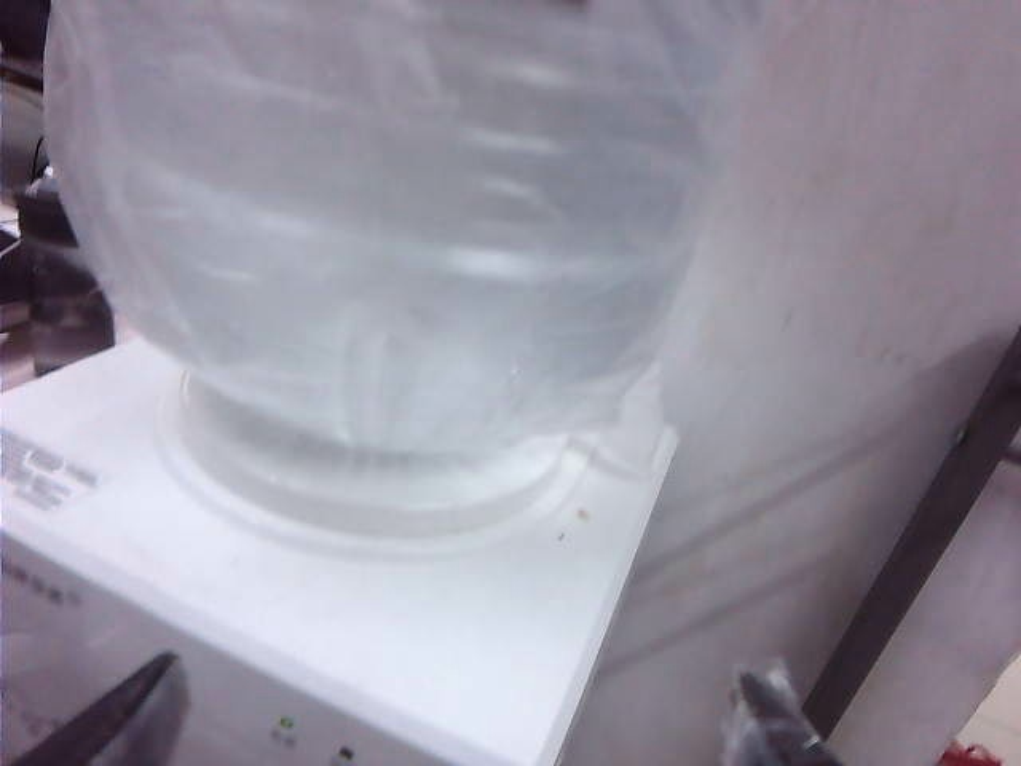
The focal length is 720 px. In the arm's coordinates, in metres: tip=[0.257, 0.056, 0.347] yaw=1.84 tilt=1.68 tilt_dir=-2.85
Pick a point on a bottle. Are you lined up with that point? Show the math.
Bottle: pixel (385, 224)
Where the gripper would land if it went straight down: below the picture
Gap right in the picture ≈ -0.037 m
Gap up in the picture ≈ 0.141 m
Picture right, in the arm's axes = (cos(yaw), sin(yaw)) = (cos(1.84), sin(1.84)) = (-0.266, 0.964)
Picture up, in the arm's axes = (-sin(yaw), cos(yaw)) = (-0.964, -0.266)
Move = gap right × picture right + gap up × picture up = -0.037 × (-0.266, 0.964) + 0.141 × (-0.964, -0.266) = (-0.126, -0.073) m
Goal = tip + move = (0.257, 0.056) + (-0.126, -0.073) = (0.131, -0.017) m
Distance to move = √((-0.126)² + (-0.073)²) = 0.146 m
Lined up (within 0.02 m)? 0.146 ≥ 0.02, so no
